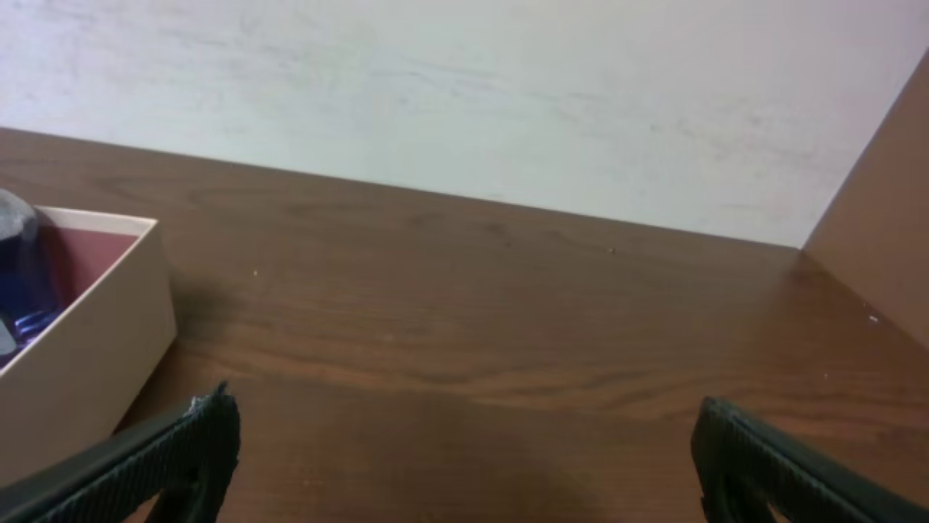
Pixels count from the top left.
Must the jaws be moved left so they line up with the bottle? Yes or no? yes
How far ahead of the fingertips, along the gripper's axis, is the bottle? A rough figure will do. approximately 16 cm
